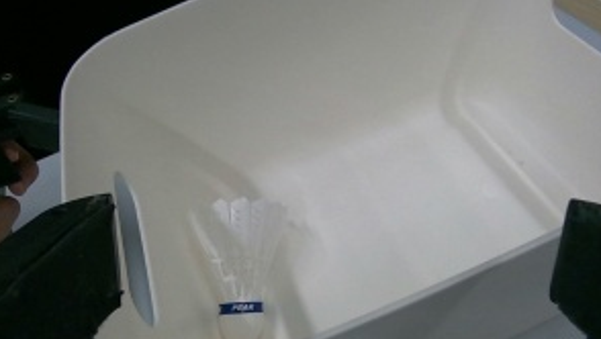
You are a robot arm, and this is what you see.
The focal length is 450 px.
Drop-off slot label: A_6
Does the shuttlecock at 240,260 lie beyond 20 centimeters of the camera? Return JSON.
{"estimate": true}
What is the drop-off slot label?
The drop-off slot label is A_6.
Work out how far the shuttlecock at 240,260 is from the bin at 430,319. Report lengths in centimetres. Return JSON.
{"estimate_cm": 17.8}
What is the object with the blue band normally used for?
Playing badminton
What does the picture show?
A white shuttlecock with a blue band lies in a white plastic bin, with dark gripper fingers at the edges of the view.
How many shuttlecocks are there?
Just one
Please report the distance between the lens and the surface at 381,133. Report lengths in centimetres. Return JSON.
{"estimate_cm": 33.1}
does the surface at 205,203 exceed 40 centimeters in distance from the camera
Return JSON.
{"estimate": false}
